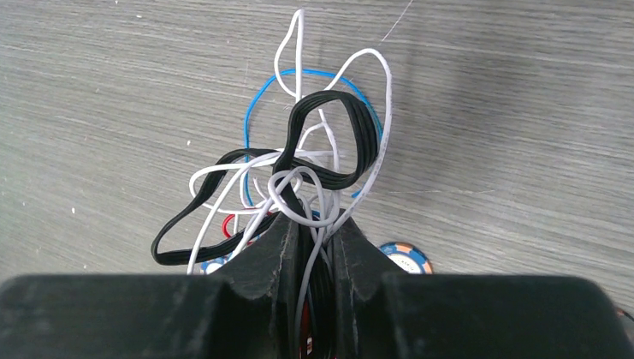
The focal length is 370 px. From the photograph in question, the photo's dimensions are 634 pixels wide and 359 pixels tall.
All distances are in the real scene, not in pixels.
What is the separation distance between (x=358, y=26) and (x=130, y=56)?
173mm

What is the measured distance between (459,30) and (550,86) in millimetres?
49

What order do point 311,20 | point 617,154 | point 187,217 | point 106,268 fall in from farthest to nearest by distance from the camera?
point 106,268 → point 187,217 → point 311,20 → point 617,154

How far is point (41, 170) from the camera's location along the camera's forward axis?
0.357 m

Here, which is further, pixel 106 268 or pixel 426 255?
pixel 106 268

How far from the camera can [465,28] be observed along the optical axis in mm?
173

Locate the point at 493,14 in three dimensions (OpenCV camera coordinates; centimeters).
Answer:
(8.2, -7.6, 16.7)

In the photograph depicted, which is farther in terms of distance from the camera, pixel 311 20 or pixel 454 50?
pixel 311 20

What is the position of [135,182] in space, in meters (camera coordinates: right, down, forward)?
(-0.149, 0.002, 0.306)

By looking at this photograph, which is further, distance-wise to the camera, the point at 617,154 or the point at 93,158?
the point at 93,158

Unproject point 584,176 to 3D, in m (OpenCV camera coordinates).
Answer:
(0.128, -0.002, 0.172)

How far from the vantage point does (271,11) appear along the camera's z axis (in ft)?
0.693

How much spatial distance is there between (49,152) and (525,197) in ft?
1.276

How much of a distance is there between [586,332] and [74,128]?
0.373 m

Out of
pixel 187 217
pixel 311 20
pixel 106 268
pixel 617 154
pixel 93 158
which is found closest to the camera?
pixel 617 154

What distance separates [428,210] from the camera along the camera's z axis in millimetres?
210

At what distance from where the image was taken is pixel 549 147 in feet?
0.572

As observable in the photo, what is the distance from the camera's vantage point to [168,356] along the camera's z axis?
1.21 inches

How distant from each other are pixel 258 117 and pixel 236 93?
0.021 m

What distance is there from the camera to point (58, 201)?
0.362 meters

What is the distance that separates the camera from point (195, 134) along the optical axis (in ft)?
0.864

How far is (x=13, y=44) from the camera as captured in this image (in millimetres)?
316

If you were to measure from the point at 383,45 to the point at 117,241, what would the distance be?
292mm
